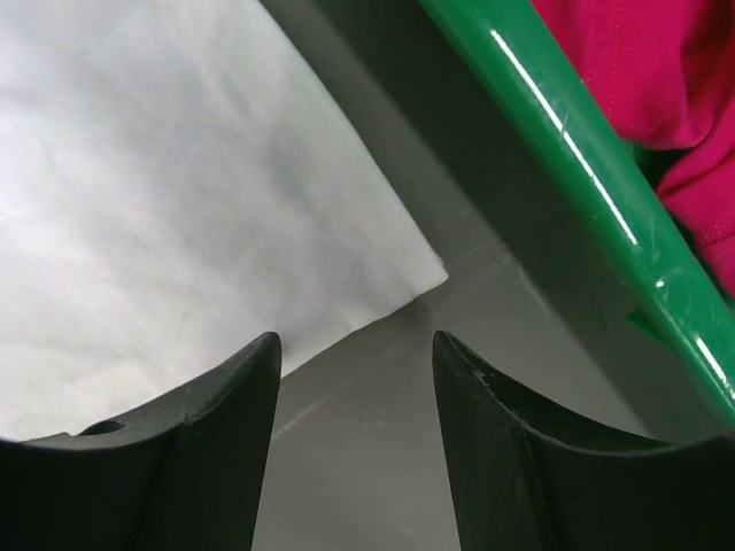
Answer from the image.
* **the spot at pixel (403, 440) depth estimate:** 6.9 inches
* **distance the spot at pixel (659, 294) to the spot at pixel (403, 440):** 4.5 inches
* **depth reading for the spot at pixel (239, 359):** 4.5 inches
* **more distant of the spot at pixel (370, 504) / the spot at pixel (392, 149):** the spot at pixel (370, 504)
